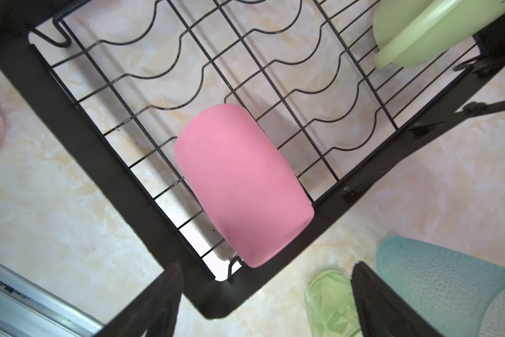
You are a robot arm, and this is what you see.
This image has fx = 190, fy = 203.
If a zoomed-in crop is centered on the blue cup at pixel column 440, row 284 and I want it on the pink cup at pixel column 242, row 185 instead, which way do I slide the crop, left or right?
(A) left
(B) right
A
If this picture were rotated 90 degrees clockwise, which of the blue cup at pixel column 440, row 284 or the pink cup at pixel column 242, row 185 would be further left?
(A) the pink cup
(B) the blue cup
B
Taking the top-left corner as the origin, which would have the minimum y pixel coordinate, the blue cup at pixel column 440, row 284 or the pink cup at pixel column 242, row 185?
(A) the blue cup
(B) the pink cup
B
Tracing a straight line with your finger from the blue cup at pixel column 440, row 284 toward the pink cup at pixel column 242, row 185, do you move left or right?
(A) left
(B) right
A
